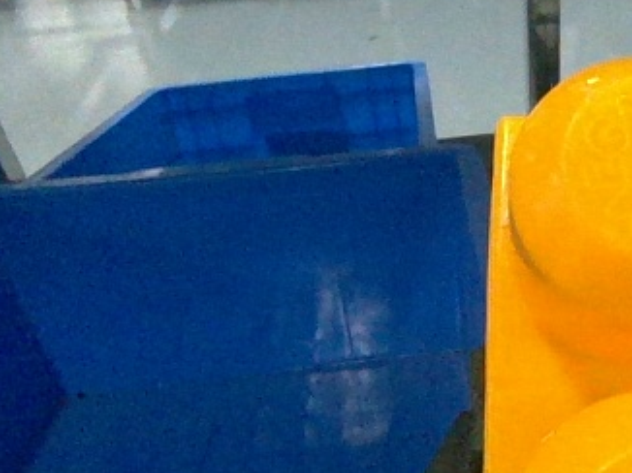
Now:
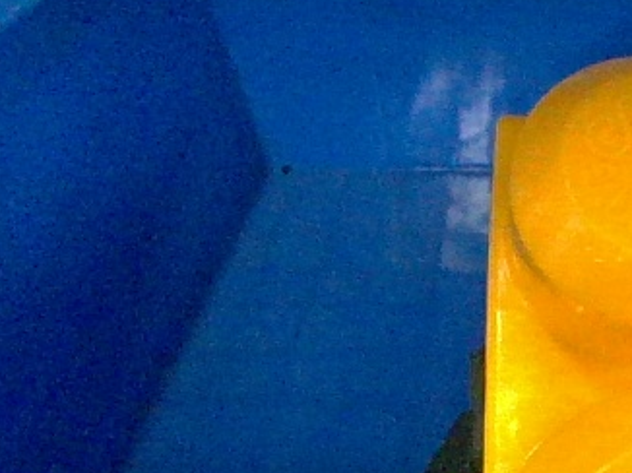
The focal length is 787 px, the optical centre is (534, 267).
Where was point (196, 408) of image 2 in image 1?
out of view
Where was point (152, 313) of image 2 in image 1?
out of view
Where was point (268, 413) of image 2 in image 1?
out of view
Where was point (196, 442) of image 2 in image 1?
out of view
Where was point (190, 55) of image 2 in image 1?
out of view
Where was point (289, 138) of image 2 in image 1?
[80, 369]
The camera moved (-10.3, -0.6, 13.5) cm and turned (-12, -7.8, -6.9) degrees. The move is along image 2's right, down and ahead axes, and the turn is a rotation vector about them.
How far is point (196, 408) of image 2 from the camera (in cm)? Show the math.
In image 1: out of view, so can't triangulate
Depth ≈ 36.2 cm
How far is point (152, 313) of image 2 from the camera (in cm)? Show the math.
In image 1: out of view, so can't triangulate
Depth ≈ 36.1 cm
